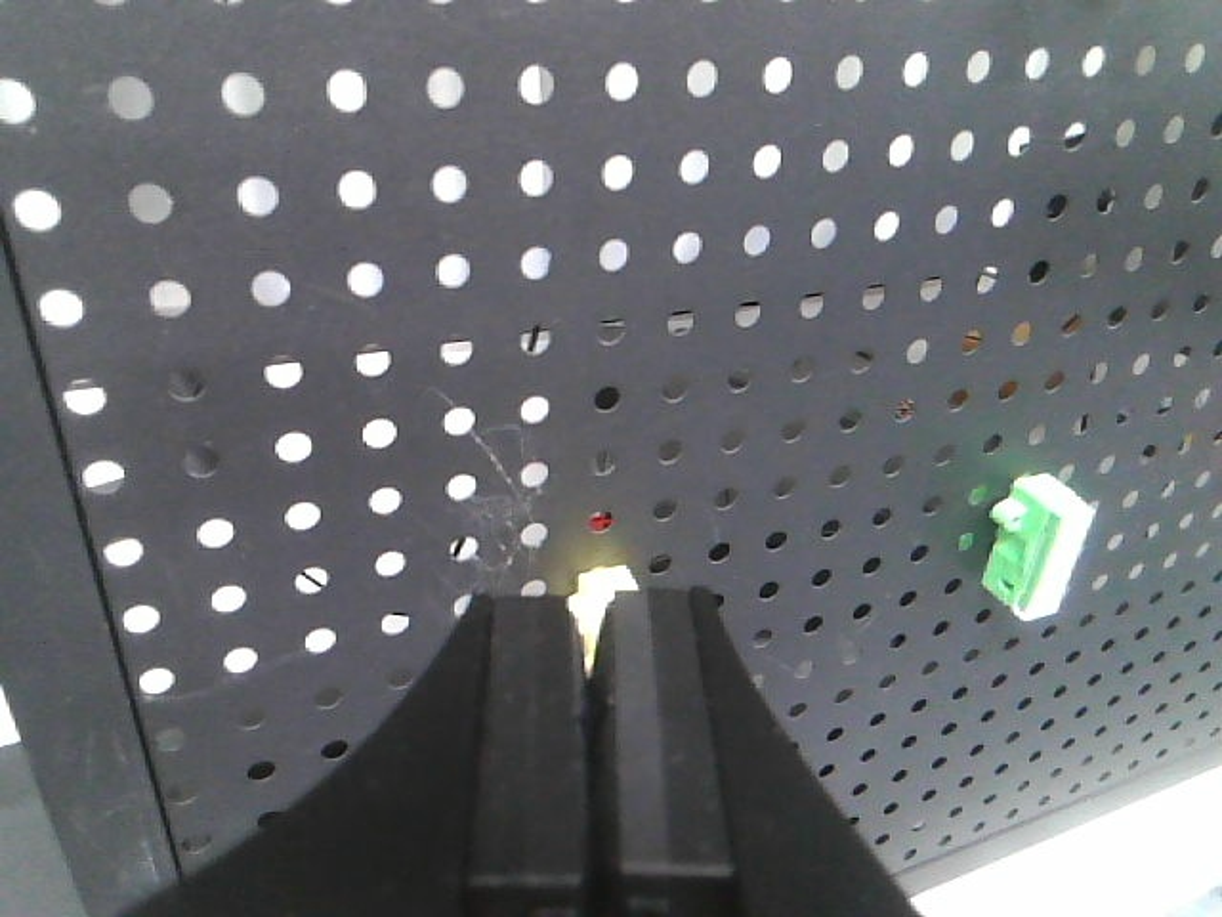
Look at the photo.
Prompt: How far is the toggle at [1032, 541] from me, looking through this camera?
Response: 24.7 cm

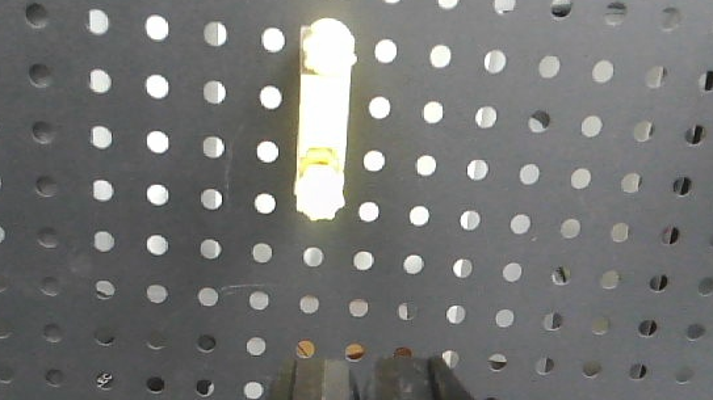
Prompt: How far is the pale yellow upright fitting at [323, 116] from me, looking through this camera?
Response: 17.8 cm

